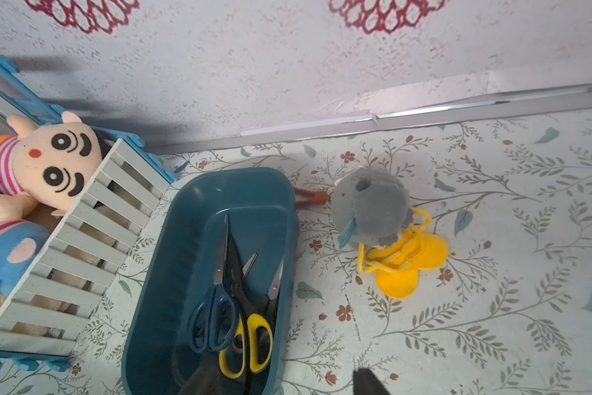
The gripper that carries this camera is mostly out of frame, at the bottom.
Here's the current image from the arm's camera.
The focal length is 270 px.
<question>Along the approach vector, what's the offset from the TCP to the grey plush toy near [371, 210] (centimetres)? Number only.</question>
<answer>17</answer>
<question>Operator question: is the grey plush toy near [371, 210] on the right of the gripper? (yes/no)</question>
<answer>Yes</answer>
